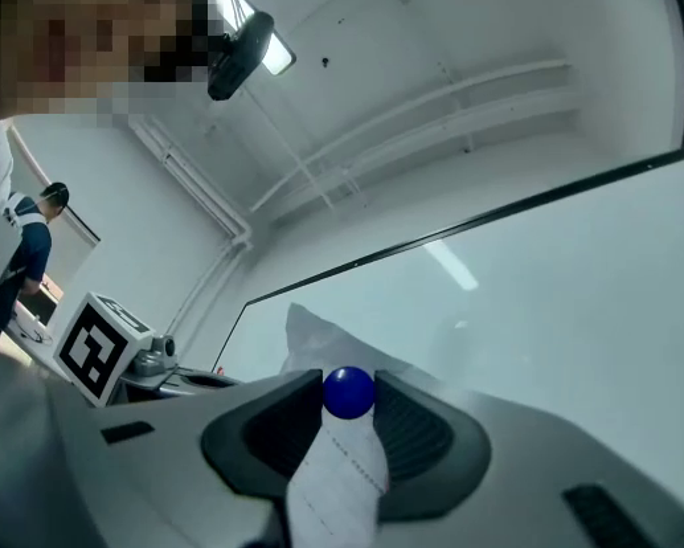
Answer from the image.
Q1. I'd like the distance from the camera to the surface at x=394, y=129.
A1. 1.55 metres

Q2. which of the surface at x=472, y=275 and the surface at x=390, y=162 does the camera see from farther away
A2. the surface at x=390, y=162

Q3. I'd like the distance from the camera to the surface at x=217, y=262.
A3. 2.16 metres

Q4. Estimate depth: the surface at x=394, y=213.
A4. 1.45 metres

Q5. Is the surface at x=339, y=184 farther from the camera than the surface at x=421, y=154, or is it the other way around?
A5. the surface at x=339, y=184

